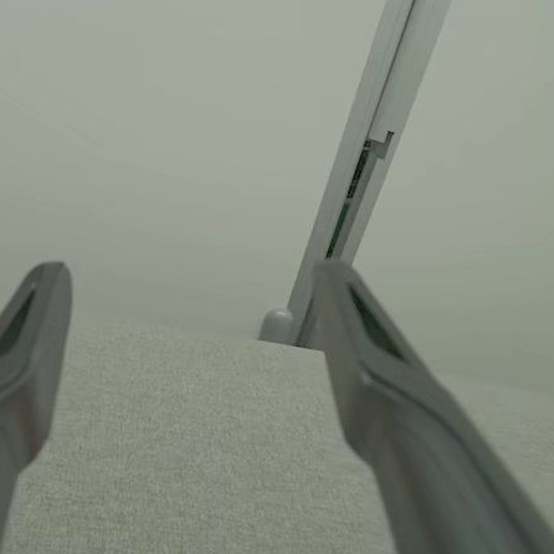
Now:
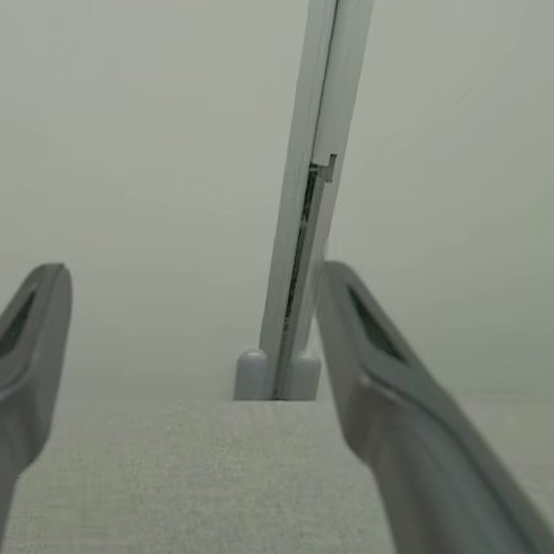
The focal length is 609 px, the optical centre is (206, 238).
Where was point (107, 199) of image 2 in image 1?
[166, 143]
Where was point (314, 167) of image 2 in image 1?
[370, 143]
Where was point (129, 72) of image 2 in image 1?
[207, 24]
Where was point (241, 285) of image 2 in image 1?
[280, 246]
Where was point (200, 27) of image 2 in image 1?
out of view
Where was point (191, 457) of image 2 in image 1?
[229, 376]
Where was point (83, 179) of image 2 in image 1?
[147, 121]
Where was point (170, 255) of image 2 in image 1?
[217, 206]
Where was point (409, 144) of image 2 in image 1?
[465, 134]
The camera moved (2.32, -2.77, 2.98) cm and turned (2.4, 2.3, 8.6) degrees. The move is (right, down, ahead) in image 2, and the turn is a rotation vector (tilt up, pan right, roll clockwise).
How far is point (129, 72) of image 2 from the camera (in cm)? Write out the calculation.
Same point in image 1: (207, 24)
Lens distortion: small
Corrected for the turn = (207, 24) rotated by (-2.4, -2.3, -8.6) degrees = (153, 56)
Disparity in x = 153 − 129 = 24 px
Pixels from centre = 153 − 206 = -53 px
Depth = (focal length × move right − pixels from centre × move ahead) / disparity = (609 × 2.32 − (-53) × 2.98) / 24 = (1412.88 − (-157.94)) / 24 = 1570.82 / 24 = 65.5 cm
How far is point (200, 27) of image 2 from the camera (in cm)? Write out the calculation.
Same point in image 1: out of view, so can't triangulate
Depth by eye ≈ 65.1 cm
